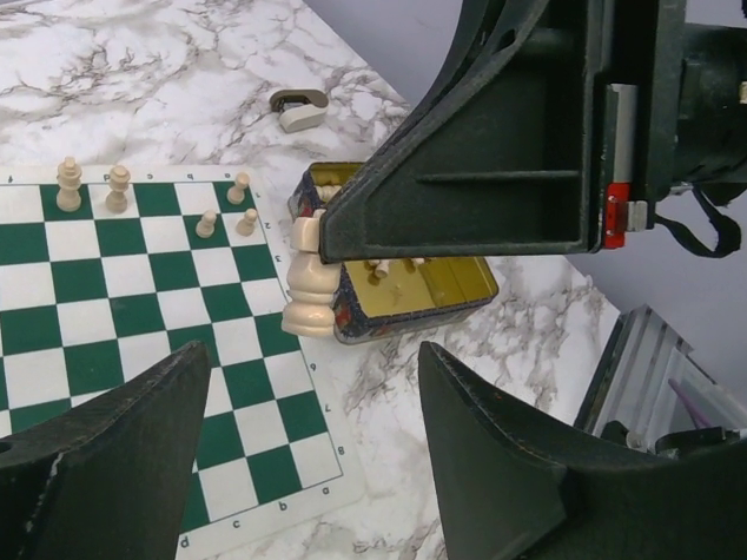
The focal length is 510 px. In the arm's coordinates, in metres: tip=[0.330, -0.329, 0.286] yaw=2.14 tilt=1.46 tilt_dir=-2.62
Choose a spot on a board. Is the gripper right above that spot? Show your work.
Board: pixel (14, 301)
Where the gripper would land: (174, 508)
Gap right in the picture: about -0.138 m
Gap up in the picture: about 0.132 m
Picture right, in the arm's axes = (cos(yaw), sin(yaw)) = (cos(2.14), sin(2.14)) = (-0.539, 0.842)
Picture up, in the arm's axes = (-sin(yaw), cos(yaw)) = (-0.842, -0.539)
Move = gap right * picture right + gap up * picture up = -0.138 * (-0.539, 0.842) + 0.132 * (-0.842, -0.539) = (-0.037, -0.187) m
New position = tip + move = (0.330, -0.329) + (-0.037, -0.187) = (0.293, -0.516) m
Distance to move = sqrt((-0.037)^2 + (-0.187)^2) = 0.191 m
Lined up (within 0.02 m)? 0.191 >= 0.02, so no
